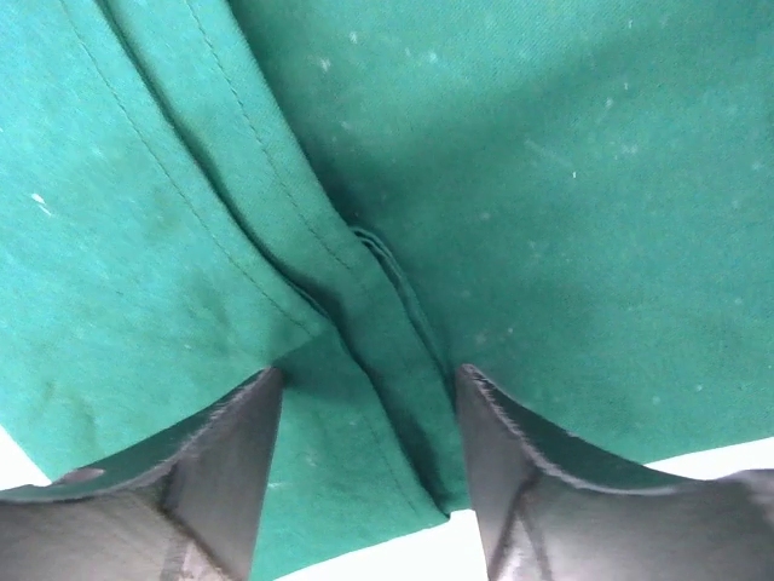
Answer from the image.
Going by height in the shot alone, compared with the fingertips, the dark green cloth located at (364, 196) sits higher.
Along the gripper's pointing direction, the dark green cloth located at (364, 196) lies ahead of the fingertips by 0.033m.
